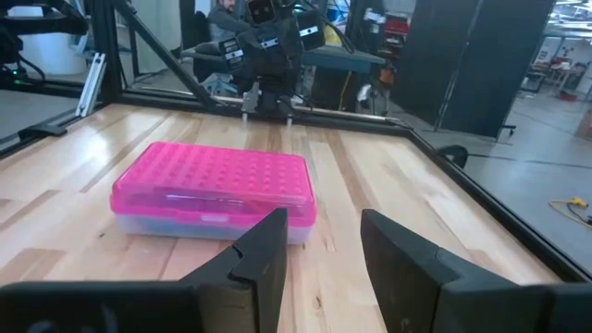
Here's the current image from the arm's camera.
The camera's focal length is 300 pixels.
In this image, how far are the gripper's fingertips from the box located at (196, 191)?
0.221 meters.

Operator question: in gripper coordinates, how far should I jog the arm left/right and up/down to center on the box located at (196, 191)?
Left 0.111 meters, down 0.071 meters.

